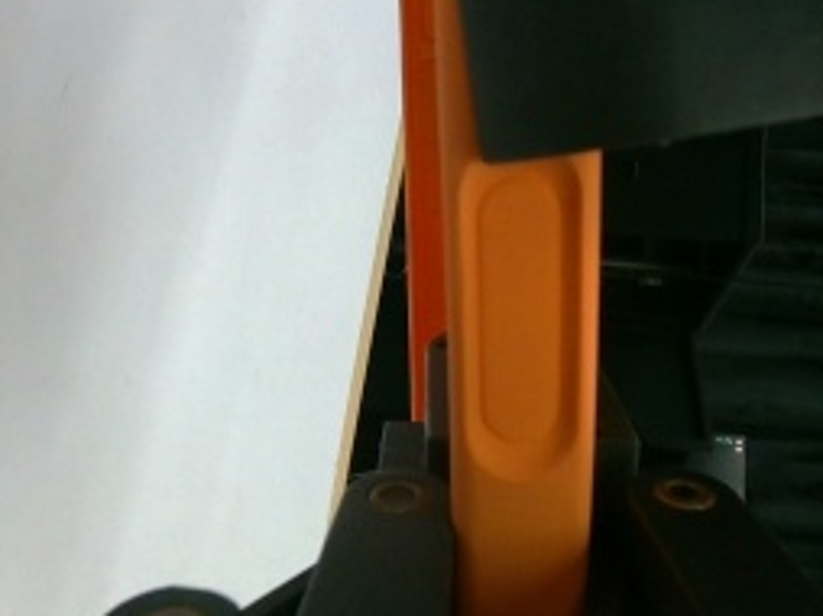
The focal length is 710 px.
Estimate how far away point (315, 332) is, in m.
0.396
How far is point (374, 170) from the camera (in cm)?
46.9
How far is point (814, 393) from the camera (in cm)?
209.8
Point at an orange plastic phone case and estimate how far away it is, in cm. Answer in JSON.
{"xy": [523, 205], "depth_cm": 5.8}
